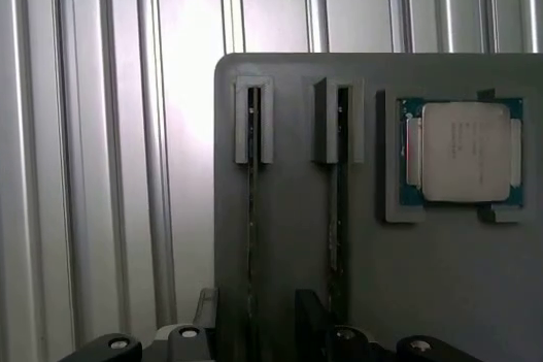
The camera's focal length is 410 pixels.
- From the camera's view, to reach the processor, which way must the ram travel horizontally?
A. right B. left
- A
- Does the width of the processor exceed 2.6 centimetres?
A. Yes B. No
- A
